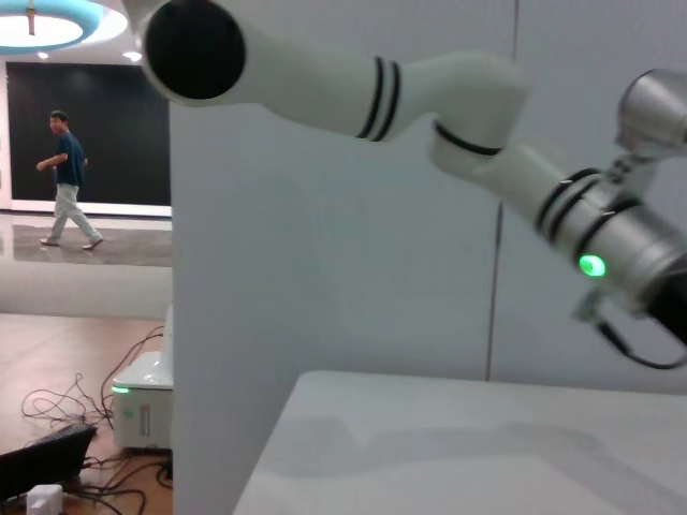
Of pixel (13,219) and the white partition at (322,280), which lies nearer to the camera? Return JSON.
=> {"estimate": "white partition at (322,280)"}
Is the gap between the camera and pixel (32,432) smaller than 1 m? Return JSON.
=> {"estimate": false}
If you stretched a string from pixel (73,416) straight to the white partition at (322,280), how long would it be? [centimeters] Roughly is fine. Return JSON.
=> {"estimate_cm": 163}
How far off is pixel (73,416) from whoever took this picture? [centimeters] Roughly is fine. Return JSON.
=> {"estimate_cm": 204}
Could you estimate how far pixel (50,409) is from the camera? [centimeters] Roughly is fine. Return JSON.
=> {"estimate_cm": 209}
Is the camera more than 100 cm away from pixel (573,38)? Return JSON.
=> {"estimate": false}
